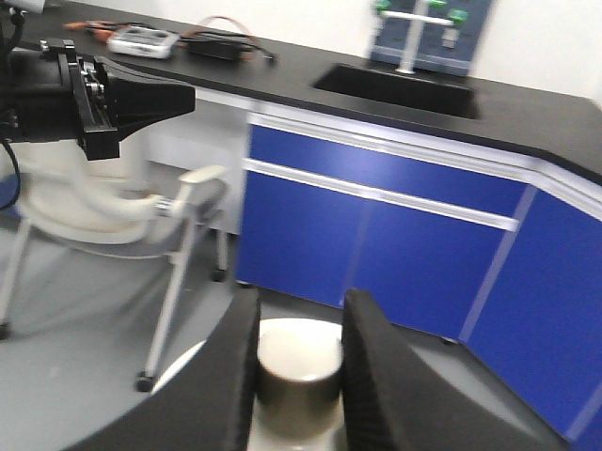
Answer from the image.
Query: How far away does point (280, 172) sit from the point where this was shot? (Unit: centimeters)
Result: ~137.3cm
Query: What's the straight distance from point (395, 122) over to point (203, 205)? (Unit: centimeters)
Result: ~55.8cm
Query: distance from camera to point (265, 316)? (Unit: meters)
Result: ~1.595m
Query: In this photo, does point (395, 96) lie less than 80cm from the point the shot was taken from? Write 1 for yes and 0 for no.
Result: 0
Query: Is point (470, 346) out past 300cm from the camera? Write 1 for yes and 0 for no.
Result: 0
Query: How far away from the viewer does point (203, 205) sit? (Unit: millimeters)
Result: ~1249mm
